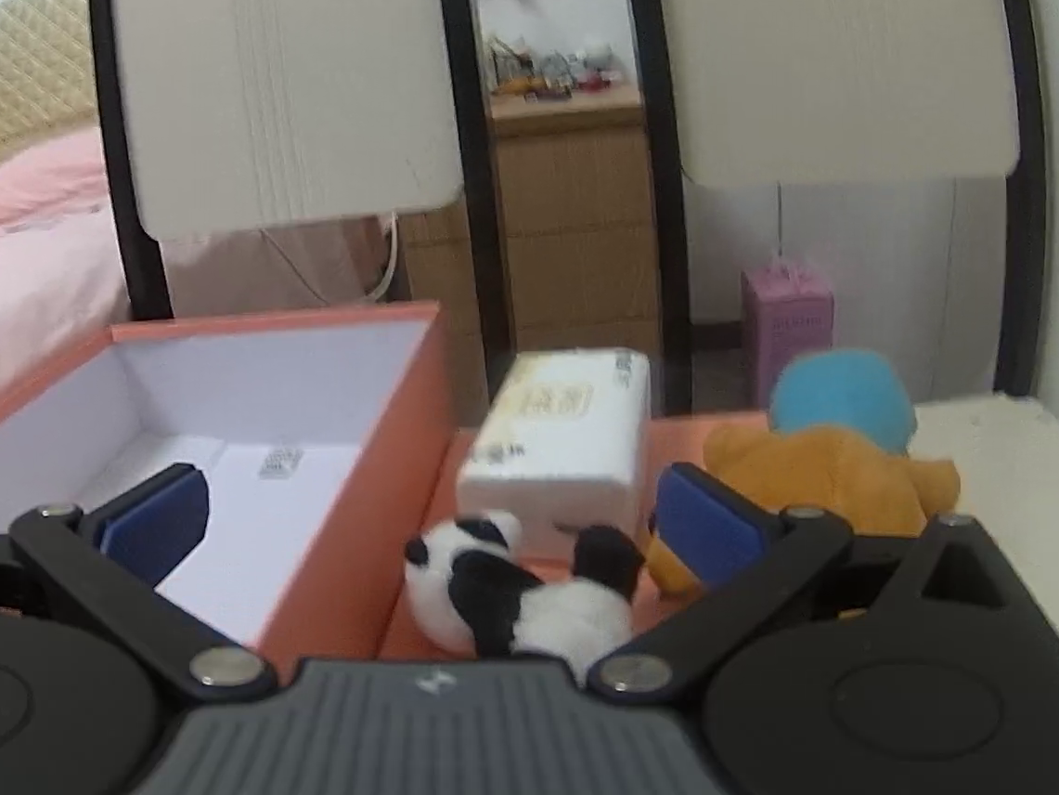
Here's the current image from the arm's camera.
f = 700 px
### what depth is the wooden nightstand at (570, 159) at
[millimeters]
921mm.

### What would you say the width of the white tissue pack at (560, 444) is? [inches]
3.4in.

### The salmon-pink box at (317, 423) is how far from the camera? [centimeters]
54.8cm.

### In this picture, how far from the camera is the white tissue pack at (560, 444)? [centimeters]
33.0cm.

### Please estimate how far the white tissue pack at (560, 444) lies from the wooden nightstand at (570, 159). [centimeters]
66.0cm.

